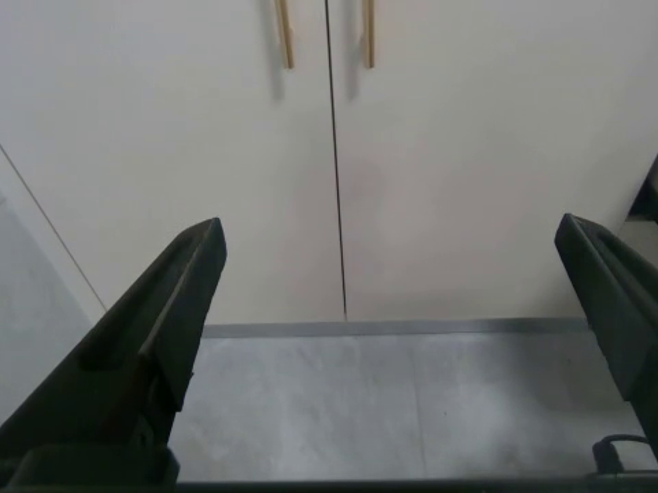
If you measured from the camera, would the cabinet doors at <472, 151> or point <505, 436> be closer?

The cabinet doors at <472, 151>

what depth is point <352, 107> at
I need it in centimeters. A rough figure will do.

49 cm

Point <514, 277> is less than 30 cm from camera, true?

No

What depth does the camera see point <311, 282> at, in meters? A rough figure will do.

0.68 m

